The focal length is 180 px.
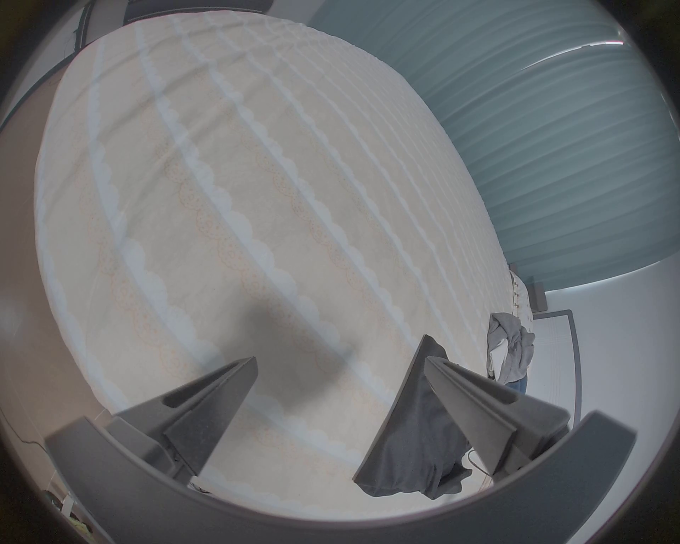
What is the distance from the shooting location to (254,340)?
0.396ft

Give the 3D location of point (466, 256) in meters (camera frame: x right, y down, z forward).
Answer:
(0.327, -0.038, 0.412)

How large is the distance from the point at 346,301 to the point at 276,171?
142 millimetres

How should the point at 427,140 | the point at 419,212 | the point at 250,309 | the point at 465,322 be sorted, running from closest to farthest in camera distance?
the point at 250,309
the point at 419,212
the point at 465,322
the point at 427,140

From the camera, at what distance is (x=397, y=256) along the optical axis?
0.234 meters

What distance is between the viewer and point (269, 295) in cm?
13.5

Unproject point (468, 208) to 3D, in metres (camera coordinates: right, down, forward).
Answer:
(0.473, -0.231, 0.563)

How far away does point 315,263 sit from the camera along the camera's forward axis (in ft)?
0.536

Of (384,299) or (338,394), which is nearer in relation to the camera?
(338,394)

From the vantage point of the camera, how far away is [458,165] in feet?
2.316

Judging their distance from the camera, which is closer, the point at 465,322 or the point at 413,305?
the point at 413,305

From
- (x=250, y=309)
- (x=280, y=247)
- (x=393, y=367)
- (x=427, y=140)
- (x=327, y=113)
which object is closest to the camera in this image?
(x=250, y=309)

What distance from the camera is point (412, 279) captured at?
9.60 inches

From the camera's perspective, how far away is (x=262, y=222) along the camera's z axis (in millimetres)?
142

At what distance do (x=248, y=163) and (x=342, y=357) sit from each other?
0.649 ft

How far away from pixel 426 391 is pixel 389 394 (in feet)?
0.201

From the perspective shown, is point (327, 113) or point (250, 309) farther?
point (327, 113)

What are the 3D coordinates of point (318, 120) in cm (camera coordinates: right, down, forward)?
(-2.7, -20.6, 20.7)

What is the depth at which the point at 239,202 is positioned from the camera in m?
0.134

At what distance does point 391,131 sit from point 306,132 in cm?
24.0

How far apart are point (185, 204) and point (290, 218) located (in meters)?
0.087

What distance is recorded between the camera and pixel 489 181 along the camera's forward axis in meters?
1.031

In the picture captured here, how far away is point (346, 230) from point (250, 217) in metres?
0.098
